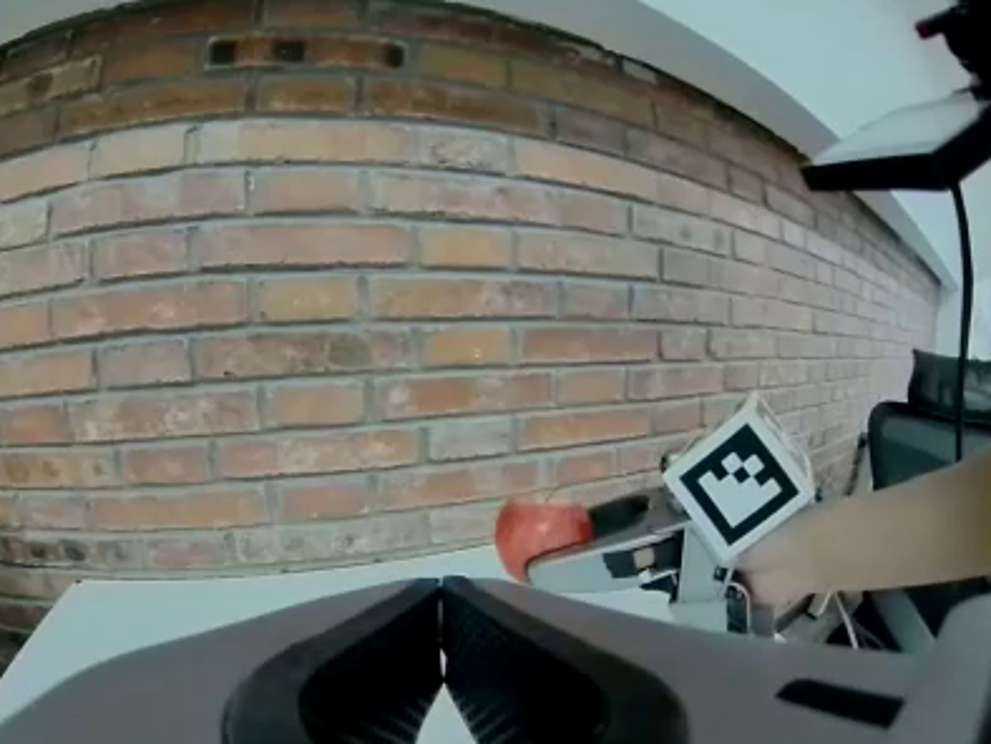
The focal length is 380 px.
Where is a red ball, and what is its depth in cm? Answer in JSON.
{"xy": [531, 531], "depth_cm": 27.0}
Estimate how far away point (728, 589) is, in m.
0.196
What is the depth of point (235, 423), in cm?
39.3
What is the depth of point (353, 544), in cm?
46.2
